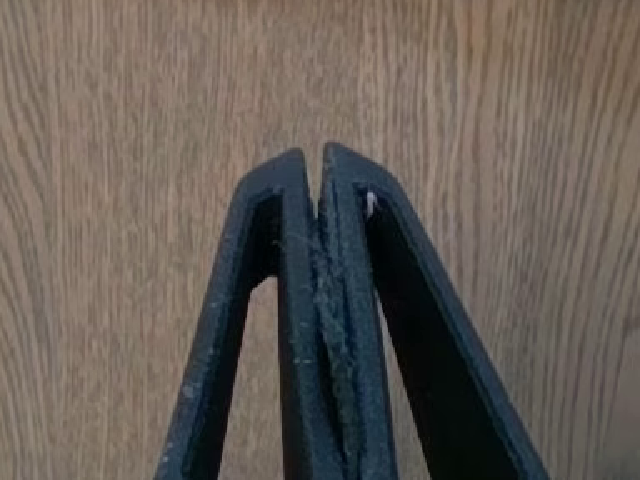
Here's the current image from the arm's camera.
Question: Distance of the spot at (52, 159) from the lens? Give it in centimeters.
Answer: 44.7 centimeters

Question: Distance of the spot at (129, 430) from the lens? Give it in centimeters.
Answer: 50.7 centimeters

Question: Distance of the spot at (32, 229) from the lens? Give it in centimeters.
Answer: 46.0 centimeters

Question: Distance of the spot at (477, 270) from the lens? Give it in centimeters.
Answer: 47.7 centimeters

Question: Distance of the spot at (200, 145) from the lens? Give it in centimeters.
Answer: 44.8 centimeters

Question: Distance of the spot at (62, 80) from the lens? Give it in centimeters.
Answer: 43.4 centimeters

